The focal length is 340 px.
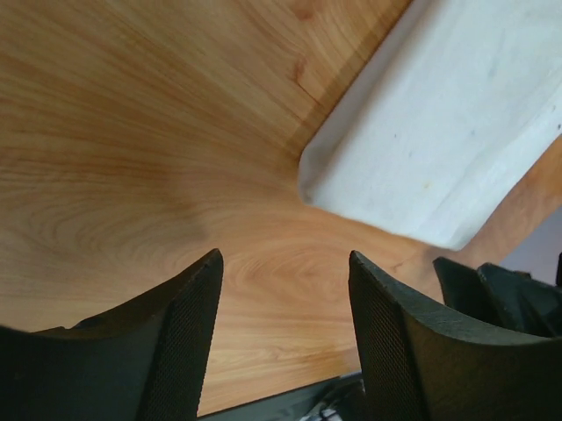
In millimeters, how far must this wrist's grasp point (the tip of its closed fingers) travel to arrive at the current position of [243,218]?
29

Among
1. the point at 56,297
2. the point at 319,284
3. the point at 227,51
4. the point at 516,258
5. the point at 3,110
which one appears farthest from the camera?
the point at 516,258

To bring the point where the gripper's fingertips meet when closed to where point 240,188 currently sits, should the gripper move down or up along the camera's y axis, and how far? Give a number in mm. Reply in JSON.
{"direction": "up", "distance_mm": 31}

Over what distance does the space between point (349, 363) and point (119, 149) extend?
0.485 m

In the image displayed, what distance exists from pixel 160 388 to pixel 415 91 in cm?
14.7

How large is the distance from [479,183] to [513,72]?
3.74 inches

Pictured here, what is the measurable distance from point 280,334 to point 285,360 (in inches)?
2.52

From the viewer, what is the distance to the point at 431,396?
0.209 feet

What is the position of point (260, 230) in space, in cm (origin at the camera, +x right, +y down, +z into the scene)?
(-1.4, 0.9, 17.5)

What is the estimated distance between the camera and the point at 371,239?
0.261 metres

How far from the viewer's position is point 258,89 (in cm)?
12.2

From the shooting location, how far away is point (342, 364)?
1.577 ft

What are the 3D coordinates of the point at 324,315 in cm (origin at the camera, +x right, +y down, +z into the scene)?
(3.4, 9.2, 30.9)

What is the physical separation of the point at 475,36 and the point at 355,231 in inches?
5.19

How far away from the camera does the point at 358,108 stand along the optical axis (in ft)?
0.459

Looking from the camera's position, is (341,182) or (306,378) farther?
(306,378)

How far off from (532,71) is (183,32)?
0.197 meters

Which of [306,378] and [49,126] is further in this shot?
[306,378]

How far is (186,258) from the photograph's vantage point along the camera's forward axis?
0.157 meters

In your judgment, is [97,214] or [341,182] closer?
[97,214]

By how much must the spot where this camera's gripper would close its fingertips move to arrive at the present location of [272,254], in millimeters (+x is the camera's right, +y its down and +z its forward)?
(-7, 3, 48)

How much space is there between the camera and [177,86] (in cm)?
10.5

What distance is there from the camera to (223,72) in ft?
0.362

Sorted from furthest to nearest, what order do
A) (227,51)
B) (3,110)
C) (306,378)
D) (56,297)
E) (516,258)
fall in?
(516,258) → (306,378) → (56,297) → (227,51) → (3,110)

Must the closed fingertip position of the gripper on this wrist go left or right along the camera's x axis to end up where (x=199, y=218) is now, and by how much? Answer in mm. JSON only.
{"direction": "left", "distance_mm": 36}

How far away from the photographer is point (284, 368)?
345 millimetres

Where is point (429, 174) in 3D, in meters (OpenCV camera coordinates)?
(0.088, -0.023, 0.210)
